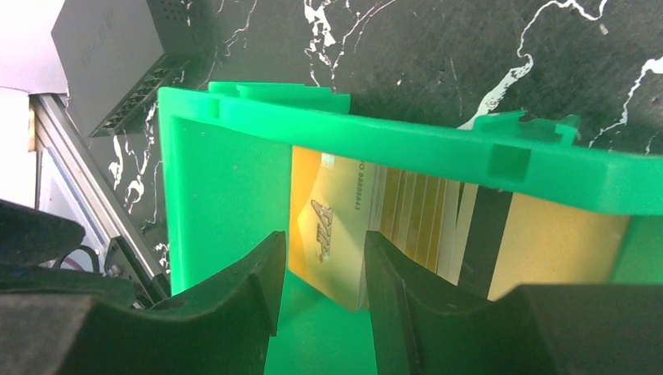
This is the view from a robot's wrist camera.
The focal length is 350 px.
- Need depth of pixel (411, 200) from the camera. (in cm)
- Around 15.4 centimetres.
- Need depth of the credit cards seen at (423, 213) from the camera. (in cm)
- Around 15.2 centimetres.
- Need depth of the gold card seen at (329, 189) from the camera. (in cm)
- Around 17.6 centimetres.
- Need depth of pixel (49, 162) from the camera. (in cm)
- Around 46.9 centimetres.
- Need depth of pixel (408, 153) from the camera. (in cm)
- Around 7.7 centimetres.
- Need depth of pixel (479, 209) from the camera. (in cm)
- Around 14.0 centimetres.
